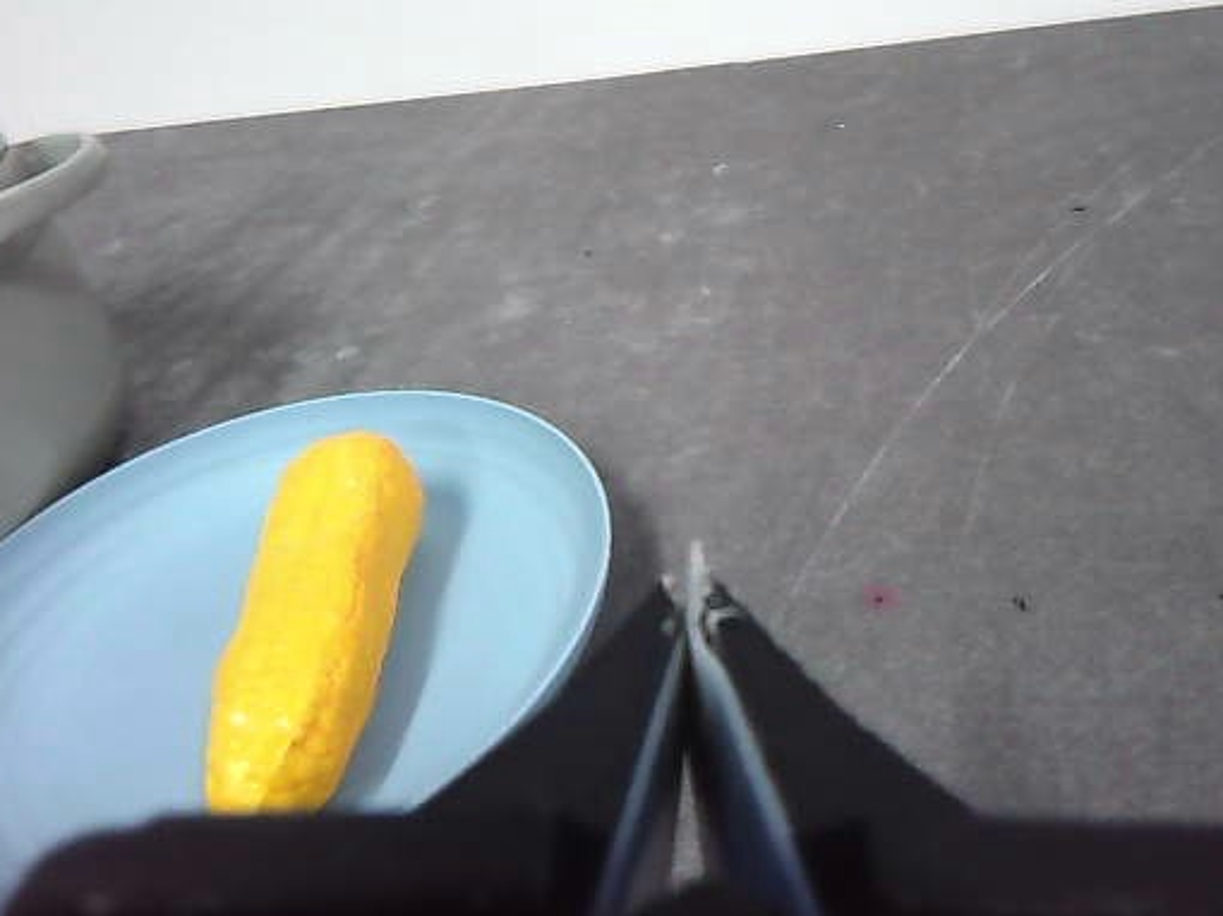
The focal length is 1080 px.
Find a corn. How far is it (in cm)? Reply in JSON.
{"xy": [296, 682], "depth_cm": 25.4}
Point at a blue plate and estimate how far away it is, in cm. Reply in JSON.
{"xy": [61, 665], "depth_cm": 31.5}
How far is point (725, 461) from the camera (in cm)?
36.0
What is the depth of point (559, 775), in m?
0.083
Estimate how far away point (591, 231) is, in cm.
53.7
